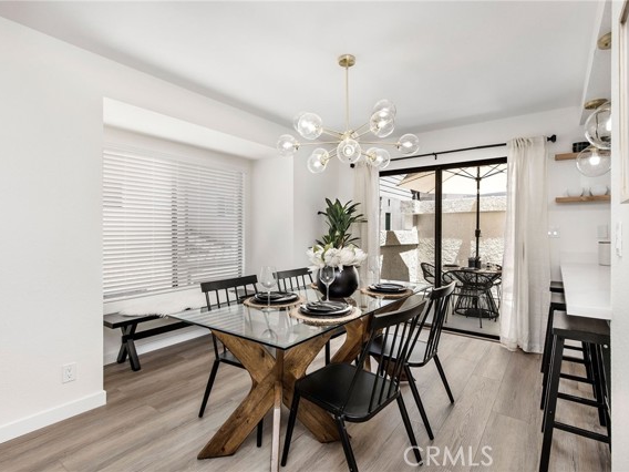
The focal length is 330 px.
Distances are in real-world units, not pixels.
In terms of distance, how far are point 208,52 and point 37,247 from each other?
1.79 meters

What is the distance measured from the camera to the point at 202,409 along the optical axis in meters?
2.33

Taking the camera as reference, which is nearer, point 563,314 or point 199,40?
point 563,314

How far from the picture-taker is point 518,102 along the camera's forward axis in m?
3.26

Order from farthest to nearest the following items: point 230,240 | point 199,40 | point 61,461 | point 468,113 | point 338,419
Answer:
point 230,240, point 468,113, point 199,40, point 61,461, point 338,419

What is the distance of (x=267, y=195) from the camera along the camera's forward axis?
4.57m

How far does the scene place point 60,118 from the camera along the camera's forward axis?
2378 mm

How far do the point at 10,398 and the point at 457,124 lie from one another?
15.4ft

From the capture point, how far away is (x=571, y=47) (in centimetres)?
227

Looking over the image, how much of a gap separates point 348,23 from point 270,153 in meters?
2.28

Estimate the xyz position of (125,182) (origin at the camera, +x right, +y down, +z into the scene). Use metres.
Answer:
(-1.91, -0.55, 3.49)

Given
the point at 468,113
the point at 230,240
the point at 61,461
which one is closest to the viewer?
the point at 61,461

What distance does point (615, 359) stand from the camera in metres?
1.17

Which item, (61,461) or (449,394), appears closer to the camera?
(61,461)

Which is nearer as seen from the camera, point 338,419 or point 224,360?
point 338,419

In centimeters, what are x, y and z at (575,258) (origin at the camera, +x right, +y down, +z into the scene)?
(266, 23, 328)

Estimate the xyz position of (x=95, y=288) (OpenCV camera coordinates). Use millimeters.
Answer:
(-1626, 392, 2572)

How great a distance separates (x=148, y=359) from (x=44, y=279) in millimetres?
1448

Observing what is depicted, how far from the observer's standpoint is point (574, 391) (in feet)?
8.38

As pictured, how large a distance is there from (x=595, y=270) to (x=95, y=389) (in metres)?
4.03

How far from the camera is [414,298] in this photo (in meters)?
4.03

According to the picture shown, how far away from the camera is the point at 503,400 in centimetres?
242

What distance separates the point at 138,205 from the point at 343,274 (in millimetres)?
2457
